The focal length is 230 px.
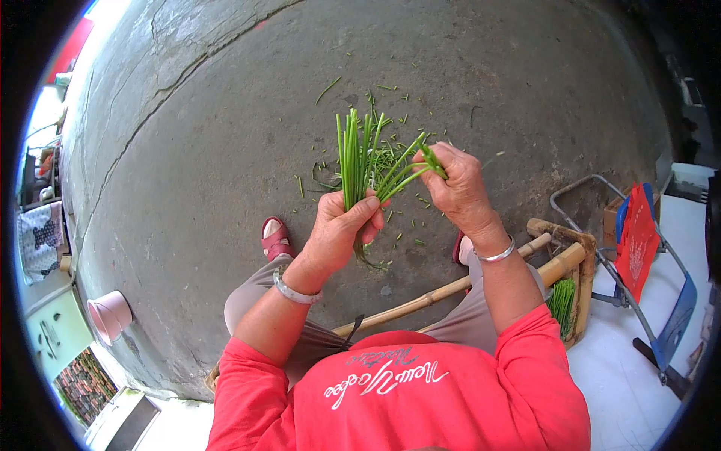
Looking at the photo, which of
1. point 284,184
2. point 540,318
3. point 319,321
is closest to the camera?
point 540,318

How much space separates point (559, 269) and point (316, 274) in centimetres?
59.8

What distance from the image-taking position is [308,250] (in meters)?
0.273

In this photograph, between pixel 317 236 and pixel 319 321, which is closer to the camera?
pixel 317 236

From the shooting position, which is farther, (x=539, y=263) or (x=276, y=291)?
(x=539, y=263)

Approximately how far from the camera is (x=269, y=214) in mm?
719

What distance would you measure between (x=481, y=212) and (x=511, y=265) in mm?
86

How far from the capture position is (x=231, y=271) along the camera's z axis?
765mm

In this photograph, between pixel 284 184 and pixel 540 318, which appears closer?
pixel 540 318

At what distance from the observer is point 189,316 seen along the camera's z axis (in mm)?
818

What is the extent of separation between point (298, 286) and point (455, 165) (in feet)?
0.761

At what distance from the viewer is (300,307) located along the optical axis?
28.0 centimetres

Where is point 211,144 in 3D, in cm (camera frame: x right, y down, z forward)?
(-58.5, -31.7, 66.6)

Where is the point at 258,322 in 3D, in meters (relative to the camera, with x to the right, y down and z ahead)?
(-0.144, 0.118, 0.257)

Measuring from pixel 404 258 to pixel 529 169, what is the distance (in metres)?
0.589

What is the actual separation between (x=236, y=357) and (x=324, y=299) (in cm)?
56.3

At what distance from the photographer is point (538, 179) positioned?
2.328ft

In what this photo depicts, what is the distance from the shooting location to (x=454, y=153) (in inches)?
9.52

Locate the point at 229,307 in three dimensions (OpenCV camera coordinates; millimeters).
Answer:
(-244, 133, 332)

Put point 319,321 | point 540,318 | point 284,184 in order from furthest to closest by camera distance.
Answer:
point 319,321
point 284,184
point 540,318

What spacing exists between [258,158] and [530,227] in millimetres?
998

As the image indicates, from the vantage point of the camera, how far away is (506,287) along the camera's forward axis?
0.863 ft

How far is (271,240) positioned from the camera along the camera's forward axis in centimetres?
69.9
